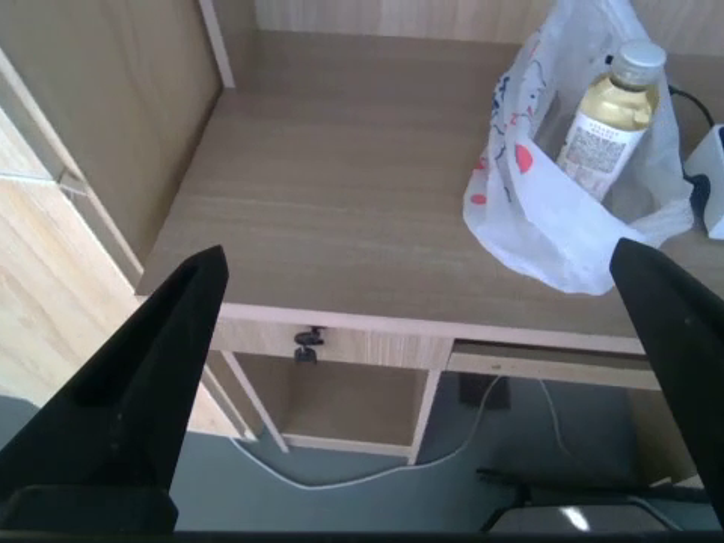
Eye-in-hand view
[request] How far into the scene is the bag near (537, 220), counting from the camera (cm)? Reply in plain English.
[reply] From the lens, the bag near (537, 220) is about 44 cm away.
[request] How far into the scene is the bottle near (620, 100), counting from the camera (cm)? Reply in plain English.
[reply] From the lens, the bottle near (620, 100) is about 42 cm away.
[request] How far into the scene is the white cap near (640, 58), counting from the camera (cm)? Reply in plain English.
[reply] From the lens, the white cap near (640, 58) is about 39 cm away.
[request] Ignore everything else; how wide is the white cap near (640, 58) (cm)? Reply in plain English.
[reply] The real-world width of the white cap near (640, 58) is close to 3 cm.
